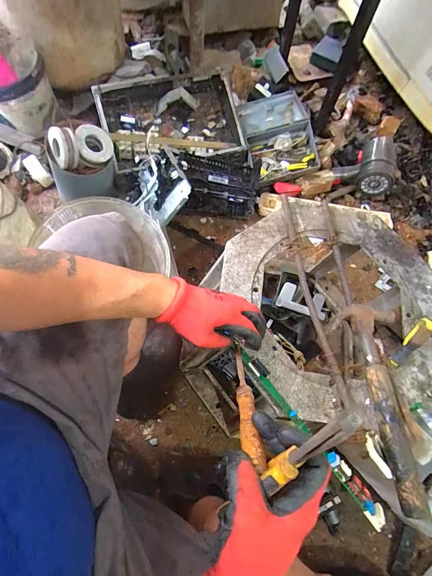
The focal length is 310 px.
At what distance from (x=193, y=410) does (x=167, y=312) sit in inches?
18.94

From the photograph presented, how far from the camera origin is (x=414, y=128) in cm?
110.6

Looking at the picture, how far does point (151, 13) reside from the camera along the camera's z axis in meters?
1.312

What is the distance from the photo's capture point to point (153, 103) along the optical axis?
3.438 ft

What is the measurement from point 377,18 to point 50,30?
1.095 m

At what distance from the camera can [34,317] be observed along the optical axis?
1.002 feet

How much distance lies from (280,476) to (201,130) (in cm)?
109.8

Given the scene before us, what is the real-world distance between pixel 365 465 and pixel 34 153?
4.091 ft

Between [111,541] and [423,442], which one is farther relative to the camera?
[423,442]

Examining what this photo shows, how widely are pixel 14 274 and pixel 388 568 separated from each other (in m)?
0.910

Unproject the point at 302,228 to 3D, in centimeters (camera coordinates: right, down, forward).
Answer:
(16.1, -10.9, 58.3)

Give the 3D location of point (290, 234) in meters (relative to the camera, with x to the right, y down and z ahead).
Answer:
(0.135, -0.096, 0.565)

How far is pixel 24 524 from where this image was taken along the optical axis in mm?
227

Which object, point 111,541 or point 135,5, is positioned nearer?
point 111,541

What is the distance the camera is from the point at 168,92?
3.351 feet

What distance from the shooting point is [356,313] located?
508 millimetres

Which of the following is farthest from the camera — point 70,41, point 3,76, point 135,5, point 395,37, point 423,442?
point 135,5

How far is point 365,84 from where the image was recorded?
125.6cm

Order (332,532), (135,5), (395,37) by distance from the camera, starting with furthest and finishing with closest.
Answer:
(135,5) → (395,37) → (332,532)

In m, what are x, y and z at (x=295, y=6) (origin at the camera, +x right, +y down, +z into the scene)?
(0.263, -0.939, 1.092)

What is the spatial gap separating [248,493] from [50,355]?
0.919ft

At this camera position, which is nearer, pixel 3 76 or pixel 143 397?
pixel 143 397

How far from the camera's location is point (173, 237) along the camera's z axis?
95.5 cm
